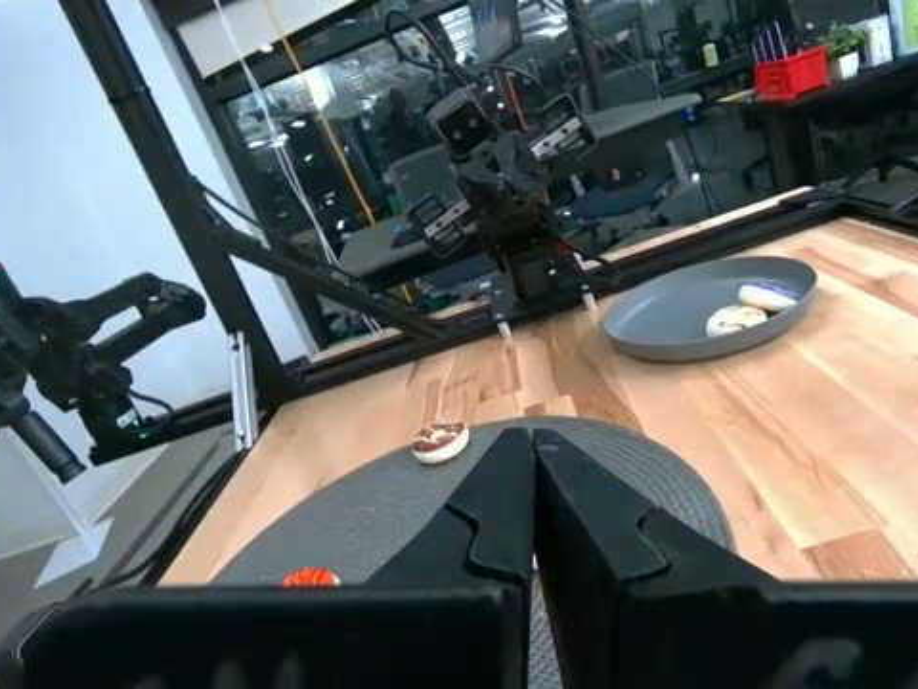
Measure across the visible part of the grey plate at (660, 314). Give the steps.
True size ≈ 18.7 cm
Edges: (606, 333), (814, 287)
Apparent size = √((814 − 606)² + (333 − 287)²) = 213 px
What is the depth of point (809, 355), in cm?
46.7
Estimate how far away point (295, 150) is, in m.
3.748
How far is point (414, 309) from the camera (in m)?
0.797
